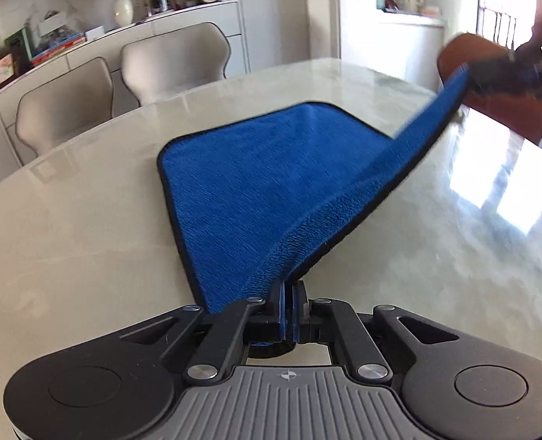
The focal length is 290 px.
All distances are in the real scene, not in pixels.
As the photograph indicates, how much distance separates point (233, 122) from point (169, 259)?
254 millimetres

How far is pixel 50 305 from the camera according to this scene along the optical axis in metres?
0.215

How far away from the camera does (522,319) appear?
15.3 cm

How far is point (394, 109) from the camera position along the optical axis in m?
0.430

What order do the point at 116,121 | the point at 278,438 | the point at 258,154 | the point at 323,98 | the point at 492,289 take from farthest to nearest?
the point at 116,121, the point at 323,98, the point at 258,154, the point at 492,289, the point at 278,438

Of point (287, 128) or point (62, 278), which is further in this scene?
point (287, 128)

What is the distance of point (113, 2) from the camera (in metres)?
1.015

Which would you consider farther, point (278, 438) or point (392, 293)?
point (392, 293)

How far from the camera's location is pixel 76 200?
336mm

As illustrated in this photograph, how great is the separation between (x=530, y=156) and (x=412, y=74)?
1.838 meters

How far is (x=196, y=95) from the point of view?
0.568 m

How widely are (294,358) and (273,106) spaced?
0.411 m

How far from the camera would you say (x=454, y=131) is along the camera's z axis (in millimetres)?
369

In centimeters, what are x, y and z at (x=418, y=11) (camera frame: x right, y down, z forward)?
(115.2, -169.0, 167.1)

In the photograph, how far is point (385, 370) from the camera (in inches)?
2.32

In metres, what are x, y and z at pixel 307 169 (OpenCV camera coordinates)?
(0.039, -0.054, 0.308)

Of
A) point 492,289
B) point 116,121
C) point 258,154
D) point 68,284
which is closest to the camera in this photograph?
point 492,289

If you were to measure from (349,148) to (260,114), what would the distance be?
167 mm

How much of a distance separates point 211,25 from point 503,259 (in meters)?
1.259

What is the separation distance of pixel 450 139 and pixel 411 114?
8.9 centimetres

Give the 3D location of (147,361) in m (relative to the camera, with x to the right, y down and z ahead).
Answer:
(-0.032, 0.035, 0.063)

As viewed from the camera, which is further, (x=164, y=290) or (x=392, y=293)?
(x=164, y=290)

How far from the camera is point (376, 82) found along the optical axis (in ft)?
1.771
